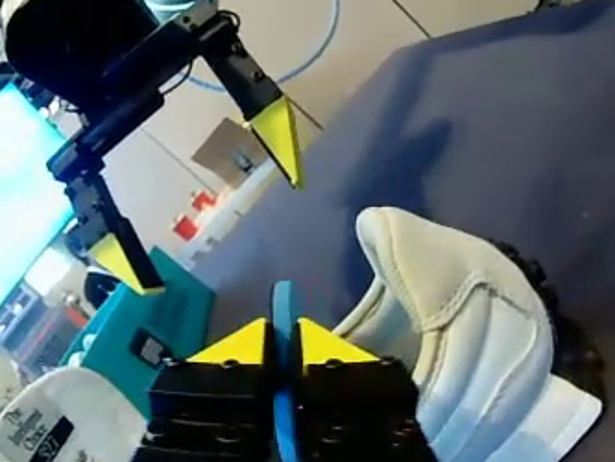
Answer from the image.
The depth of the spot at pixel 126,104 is 7.5 inches.
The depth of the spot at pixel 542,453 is 4.5 inches.
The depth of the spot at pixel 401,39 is 77.4 inches.
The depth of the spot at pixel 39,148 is 50.3 inches.
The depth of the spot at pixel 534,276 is 4.9 inches.
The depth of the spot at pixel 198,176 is 89.6 inches.
